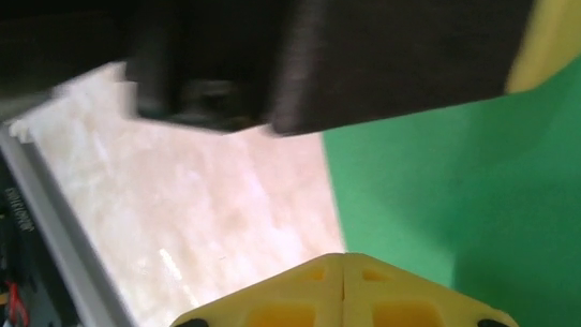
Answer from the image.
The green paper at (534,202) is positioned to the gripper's right.
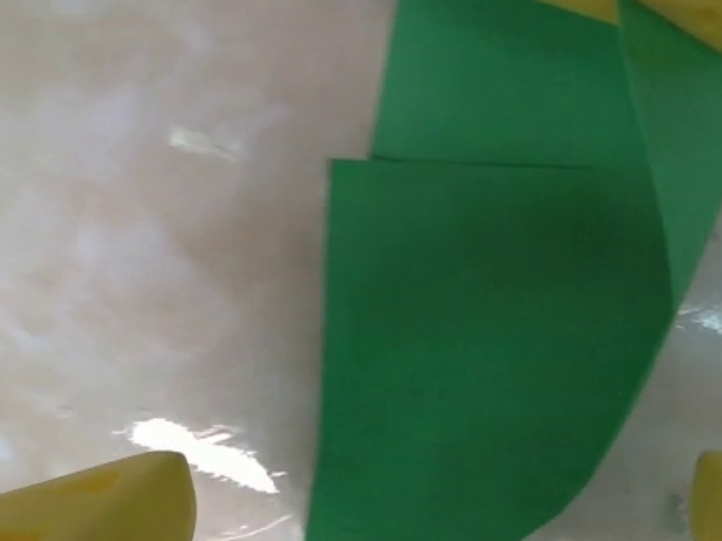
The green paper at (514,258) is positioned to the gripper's right.
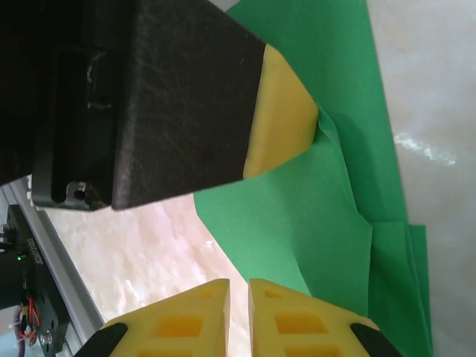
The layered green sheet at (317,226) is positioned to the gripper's right.
